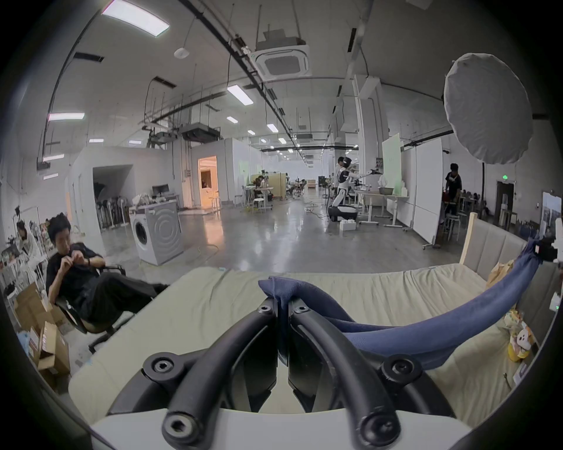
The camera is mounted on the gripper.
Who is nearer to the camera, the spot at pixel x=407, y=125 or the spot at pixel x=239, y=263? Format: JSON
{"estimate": "spot at pixel x=239, y=263"}
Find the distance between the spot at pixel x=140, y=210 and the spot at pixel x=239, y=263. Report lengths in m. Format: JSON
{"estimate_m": 1.55}
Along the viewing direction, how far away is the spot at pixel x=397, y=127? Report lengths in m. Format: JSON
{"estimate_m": 4.66}
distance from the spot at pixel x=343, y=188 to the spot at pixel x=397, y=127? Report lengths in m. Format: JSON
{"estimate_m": 4.27}
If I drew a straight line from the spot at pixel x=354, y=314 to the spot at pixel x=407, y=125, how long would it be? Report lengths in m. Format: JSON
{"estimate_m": 7.53}
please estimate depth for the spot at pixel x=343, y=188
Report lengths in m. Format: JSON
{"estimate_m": 3.72}
